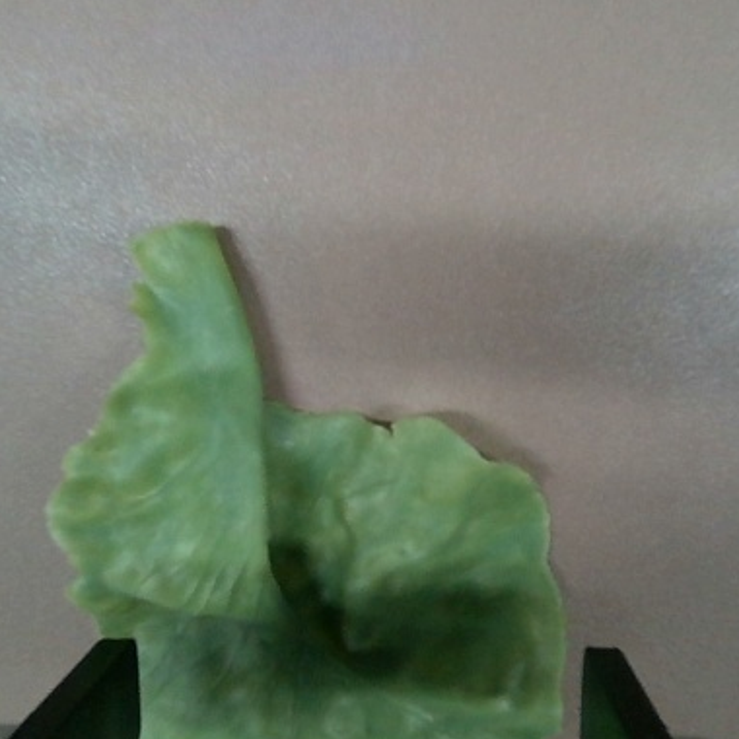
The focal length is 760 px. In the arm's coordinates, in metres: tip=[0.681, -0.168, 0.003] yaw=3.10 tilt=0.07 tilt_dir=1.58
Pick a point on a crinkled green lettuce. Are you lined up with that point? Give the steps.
Crinkled green lettuce: pixel (335, 652)
Where the gripper would land: (362, 673)
Gap right in the picture ~ -0.006 m
Gap up in the picture ~ 0.005 m
Picture right, in the arm's axes = (cos(yaw), sin(yaw)) = (cos(3.10), sin(3.10)) = (-0.999, 0.042)
Picture up, in the arm's axes = (-sin(yaw), cos(yaw)) = (-0.042, -0.999)
Move = gap right * picture right + gap up * picture up = -0.006 * (-0.999, 0.042) + 0.005 * (-0.042, -0.999) = (0.006, -0.005) m
Target = tip + move = (0.681, -0.168) + (0.006, -0.005) = (0.687, -0.173) m
Length of the move = sqrt(0.006**2 + (-0.005)**2) = 0.008 m
Lined up (within 0.02 m)? 0.008 < 0.02, so yes
